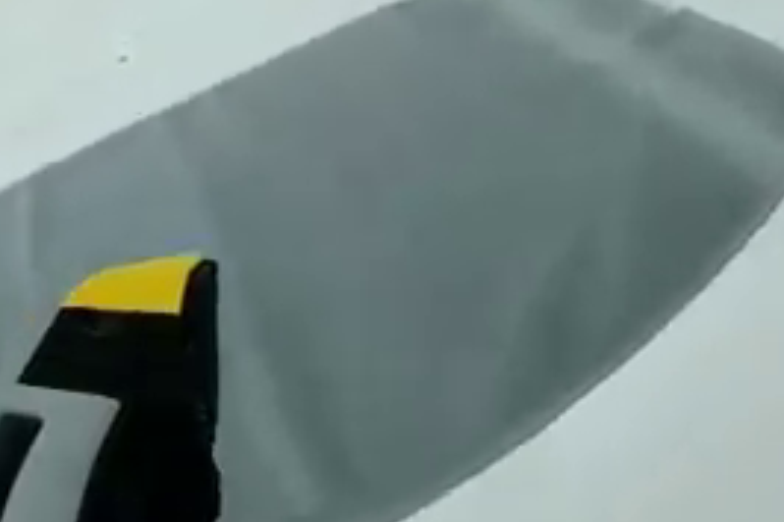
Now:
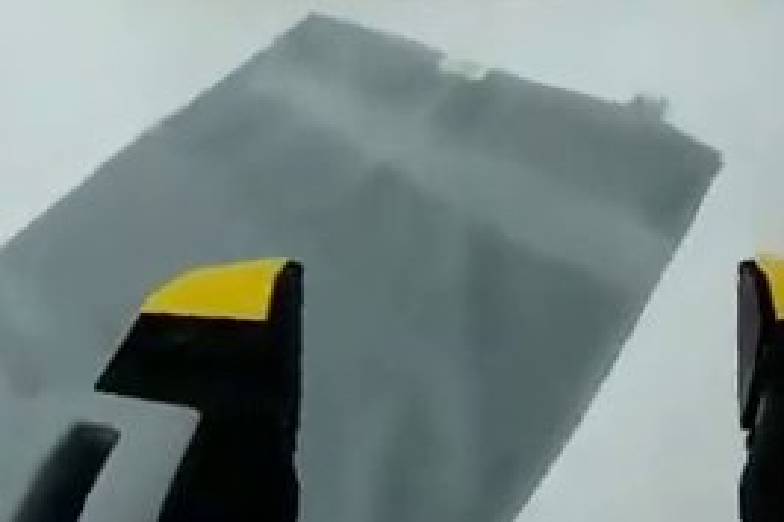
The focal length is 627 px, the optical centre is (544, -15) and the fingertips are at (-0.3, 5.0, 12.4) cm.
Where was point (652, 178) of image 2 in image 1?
out of view
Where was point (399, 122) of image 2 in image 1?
[599, 37]
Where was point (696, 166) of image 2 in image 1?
out of view
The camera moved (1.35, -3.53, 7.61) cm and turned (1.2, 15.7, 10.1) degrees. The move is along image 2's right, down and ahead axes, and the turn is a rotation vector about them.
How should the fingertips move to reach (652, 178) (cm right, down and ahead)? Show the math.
Same point in image 1: out of view, so can't triangulate
Depth ~ 31.7 cm
Right of the camera ~ 5.7 cm
Down from the camera ~ 10.2 cm
Offset = (right, down, depth) - fingertips = (5.7, 10.2, 31.7) - (-0.3, 5.0, 12.4) = (6.0, 5.2, 19.3) cm
If I closed now, would that point be between the fingertips? no
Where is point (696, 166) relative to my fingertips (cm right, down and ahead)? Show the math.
Same point in image 1: out of view, so can't triangulate
Depth ~ 32.0 cm
Right of the camera ~ 8.1 cm
Down from the camera ~ 9.7 cm
Offset = (right, down, depth) - fingertips = (8.1, 9.7, 32.0) - (-0.3, 5.0, 12.4) = (8.4, 4.7, 19.6) cm
If I closed now, would that point be between the fingertips? no
